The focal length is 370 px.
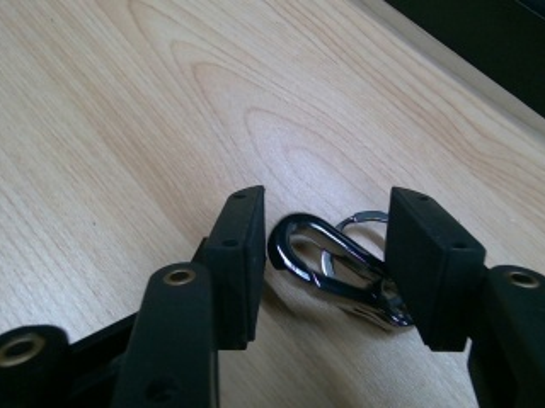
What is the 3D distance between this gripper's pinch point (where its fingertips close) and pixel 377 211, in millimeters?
19

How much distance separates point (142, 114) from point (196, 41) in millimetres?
41

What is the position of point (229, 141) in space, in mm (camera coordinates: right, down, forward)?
(-15, -21, 129)

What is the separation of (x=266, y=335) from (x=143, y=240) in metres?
0.04

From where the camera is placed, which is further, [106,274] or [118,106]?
[118,106]

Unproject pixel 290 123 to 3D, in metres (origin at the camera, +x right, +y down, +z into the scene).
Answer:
(0.007, -0.029, 0.134)

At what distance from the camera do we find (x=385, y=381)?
0.320ft

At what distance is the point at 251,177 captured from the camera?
0.405 feet

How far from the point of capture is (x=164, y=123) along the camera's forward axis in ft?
0.43

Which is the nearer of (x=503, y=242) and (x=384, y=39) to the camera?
(x=503, y=242)

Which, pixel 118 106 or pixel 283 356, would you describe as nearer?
pixel 283 356

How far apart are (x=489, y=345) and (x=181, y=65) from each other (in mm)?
134

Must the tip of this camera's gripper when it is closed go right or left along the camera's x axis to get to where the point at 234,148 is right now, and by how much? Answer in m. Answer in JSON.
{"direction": "left", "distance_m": 0.029}

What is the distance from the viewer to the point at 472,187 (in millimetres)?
126

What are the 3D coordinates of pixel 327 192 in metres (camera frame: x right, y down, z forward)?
(0.018, -0.004, 0.122)

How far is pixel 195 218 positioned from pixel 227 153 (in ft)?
0.08

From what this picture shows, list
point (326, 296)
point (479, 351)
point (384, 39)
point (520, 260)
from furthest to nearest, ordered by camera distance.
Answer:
point (384, 39), point (520, 260), point (326, 296), point (479, 351)

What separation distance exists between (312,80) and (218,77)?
0.118ft

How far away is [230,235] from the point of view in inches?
2.97

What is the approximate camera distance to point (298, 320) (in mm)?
104

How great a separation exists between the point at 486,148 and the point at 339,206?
6.4 centimetres

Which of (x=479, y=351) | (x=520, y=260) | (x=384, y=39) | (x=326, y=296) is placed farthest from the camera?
(x=384, y=39)

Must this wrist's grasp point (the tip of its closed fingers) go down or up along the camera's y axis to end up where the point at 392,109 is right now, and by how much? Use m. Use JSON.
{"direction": "up", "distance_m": 0.043}

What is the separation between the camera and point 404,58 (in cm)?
15.3

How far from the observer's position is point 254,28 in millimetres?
155

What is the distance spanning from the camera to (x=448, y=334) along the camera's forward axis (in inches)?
2.86

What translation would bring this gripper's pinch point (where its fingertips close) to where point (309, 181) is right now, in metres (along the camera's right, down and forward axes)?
(-0.004, -0.014, 0.012)
